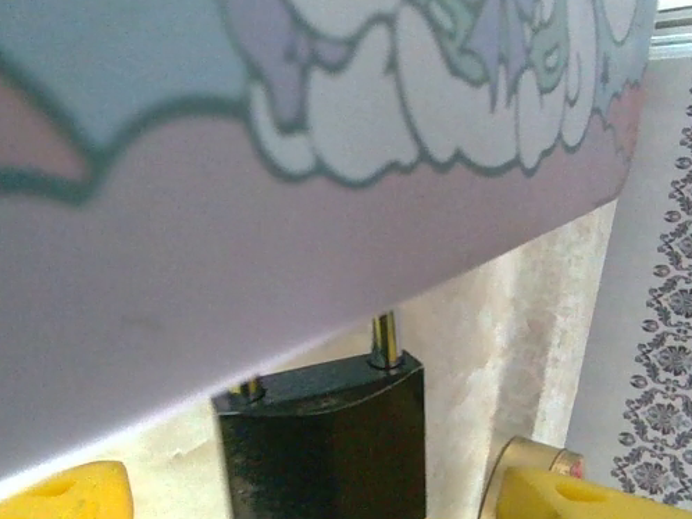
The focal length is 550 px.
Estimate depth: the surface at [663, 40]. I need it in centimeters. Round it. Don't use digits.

sixty-four centimetres

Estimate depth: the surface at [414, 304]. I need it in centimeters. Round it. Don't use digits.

twenty-one centimetres

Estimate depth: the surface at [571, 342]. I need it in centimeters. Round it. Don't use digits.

forty-eight centimetres

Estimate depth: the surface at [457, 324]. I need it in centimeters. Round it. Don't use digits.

twenty-five centimetres

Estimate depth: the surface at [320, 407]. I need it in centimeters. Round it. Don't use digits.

eight centimetres

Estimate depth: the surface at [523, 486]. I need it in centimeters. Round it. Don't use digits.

eight centimetres

